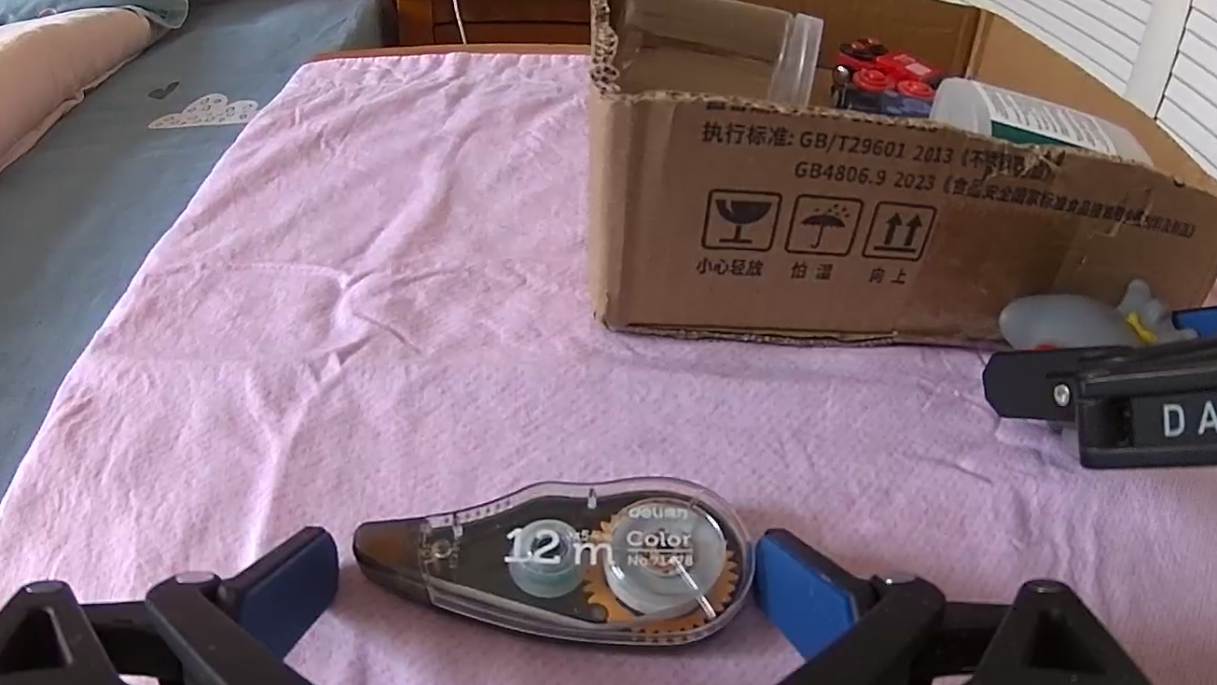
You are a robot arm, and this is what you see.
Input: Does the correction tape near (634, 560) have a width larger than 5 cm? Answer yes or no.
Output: No
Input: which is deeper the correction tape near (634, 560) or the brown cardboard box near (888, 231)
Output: the brown cardboard box
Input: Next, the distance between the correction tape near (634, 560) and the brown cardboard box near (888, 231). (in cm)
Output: Close to 12.0 cm.
